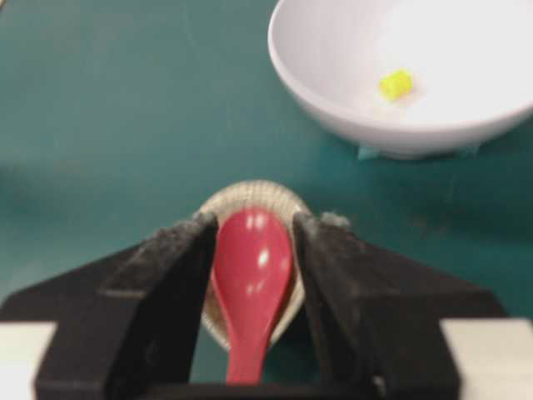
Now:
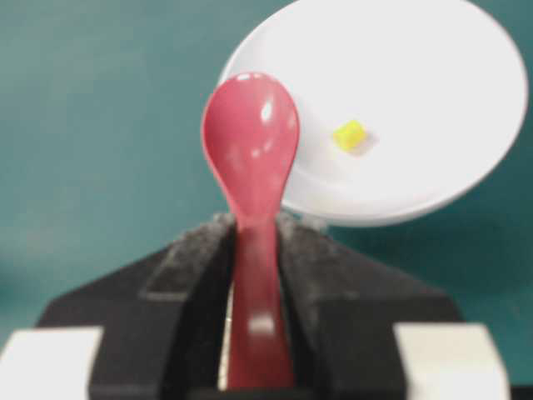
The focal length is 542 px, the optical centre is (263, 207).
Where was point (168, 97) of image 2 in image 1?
[214, 53]
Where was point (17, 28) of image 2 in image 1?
out of view
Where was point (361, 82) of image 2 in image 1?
[410, 41]
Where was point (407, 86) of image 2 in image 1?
[458, 47]
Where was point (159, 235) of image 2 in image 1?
[194, 171]
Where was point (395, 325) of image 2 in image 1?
on the gripper
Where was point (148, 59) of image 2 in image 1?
[197, 21]
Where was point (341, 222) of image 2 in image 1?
[391, 139]
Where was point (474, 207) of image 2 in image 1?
[522, 162]
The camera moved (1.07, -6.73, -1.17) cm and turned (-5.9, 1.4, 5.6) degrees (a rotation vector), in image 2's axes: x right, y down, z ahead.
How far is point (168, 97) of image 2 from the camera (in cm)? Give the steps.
Same point in image 1: (214, 53)
Lens distortion: small
With the camera's turn undone = (214, 53) rotated by (5.9, -1.4, -5.6) degrees = (180, -3)
Parallax in y = -3 − 97 = -100 px
Pixels from centre = -3 − 207 = -210 px
Depth = (focal length × move down − pixels from centre × move ahead) ÷ parallax = (542 × (-6.73) − (-210) × (-1.17)) ÷ (-100) = (-3647.66 − 245.7) ÷ (-100) = -3893.36 ÷ (-100) = 38.9 cm
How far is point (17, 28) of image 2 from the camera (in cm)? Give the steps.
Same point in image 1: out of view, so can't triangulate
Estimated depth ≈ 46.1 cm
